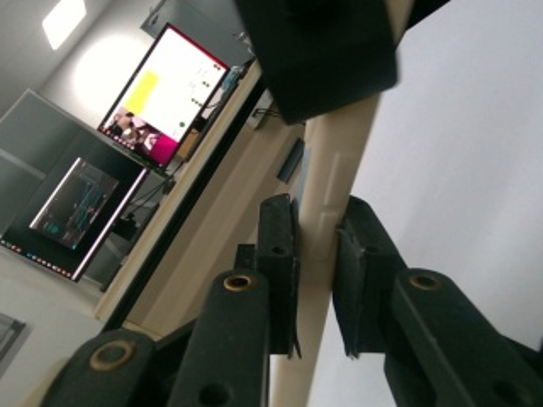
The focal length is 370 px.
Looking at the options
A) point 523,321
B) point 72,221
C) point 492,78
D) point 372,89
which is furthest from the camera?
point 72,221

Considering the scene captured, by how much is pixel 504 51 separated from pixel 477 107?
59 millimetres

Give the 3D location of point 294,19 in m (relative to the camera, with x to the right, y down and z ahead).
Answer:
(0.004, -0.031, 0.062)

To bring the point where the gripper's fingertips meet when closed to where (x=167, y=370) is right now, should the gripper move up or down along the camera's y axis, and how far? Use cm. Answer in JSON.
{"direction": "down", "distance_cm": 2.2}

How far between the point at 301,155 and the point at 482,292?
1.437 m

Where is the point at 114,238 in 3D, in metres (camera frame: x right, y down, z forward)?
(-0.840, 0.186, 1.972)

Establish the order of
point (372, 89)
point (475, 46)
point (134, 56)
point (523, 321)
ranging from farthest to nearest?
1. point (134, 56)
2. point (475, 46)
3. point (523, 321)
4. point (372, 89)

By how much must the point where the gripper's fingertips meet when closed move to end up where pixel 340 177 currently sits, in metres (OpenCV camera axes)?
(0.005, -0.013, -0.030)

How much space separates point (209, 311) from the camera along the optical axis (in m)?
0.064

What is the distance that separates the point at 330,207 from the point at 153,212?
162.5cm

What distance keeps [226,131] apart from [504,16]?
891 millimetres

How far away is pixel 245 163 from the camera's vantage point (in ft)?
4.996

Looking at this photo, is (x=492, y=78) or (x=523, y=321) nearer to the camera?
(x=523, y=321)

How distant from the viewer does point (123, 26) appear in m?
3.574

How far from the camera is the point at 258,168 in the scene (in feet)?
5.084

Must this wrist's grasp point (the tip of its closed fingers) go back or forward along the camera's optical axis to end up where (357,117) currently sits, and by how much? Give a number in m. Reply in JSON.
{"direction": "back", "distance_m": 0.038}

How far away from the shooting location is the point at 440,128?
336 mm

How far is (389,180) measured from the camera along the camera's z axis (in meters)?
0.361

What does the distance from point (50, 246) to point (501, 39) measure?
175.4cm

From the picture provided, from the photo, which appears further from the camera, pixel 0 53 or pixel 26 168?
pixel 0 53

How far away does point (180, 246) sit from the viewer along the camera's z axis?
141.5 cm

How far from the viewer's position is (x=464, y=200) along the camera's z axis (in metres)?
0.262

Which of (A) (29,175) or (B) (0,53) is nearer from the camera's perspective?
(A) (29,175)

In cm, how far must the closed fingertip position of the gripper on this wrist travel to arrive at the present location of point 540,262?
15.4

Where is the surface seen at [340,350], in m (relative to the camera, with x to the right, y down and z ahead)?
(0.054, 0.115, 0.287)

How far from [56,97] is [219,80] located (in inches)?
90.99

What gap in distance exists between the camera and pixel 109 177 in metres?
1.686
